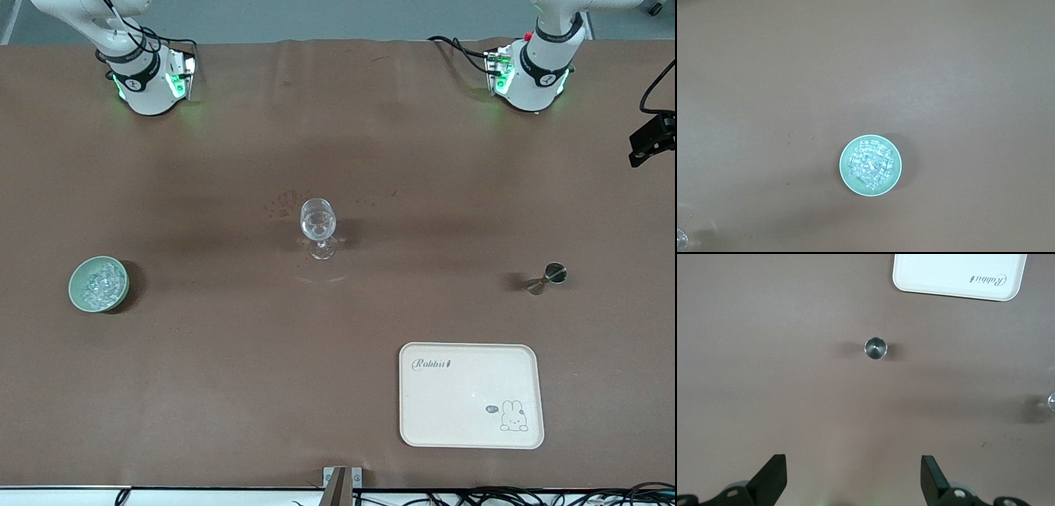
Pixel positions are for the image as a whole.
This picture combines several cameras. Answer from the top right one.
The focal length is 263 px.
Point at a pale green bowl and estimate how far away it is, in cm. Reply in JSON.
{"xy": [844, 170], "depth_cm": 58.1}
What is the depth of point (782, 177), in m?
0.619
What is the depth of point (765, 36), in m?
0.578
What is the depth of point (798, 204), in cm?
62.7
